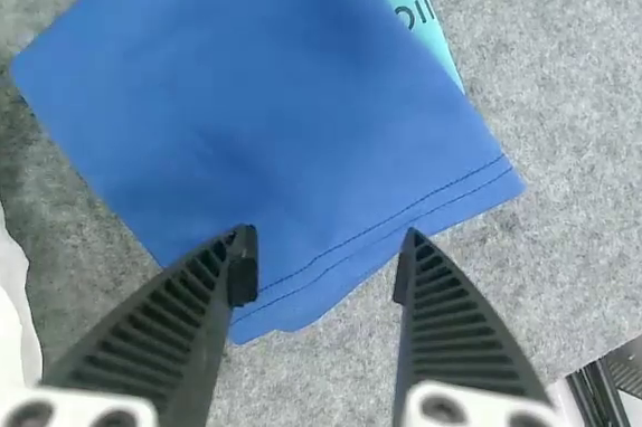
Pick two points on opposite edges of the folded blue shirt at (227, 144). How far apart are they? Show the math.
Real span ≈ 14.6 cm
Opposite edges: (122, 218), (401, 22)
Span in the image = sqrt((401 - 122)^2 + (218 - 22)^2) = 341 px
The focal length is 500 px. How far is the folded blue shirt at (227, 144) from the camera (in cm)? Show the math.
Depth = focal length * real span / span in the image = 500 * 14.6 / 341 = 21.4 cm
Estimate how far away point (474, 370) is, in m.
0.08
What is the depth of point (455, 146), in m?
0.21
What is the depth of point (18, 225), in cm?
22.6
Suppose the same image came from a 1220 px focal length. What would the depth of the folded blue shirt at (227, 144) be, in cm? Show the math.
Depth = focal length * real span / span in the image = 1220 * 14.6 / 341 = 52.2 cm
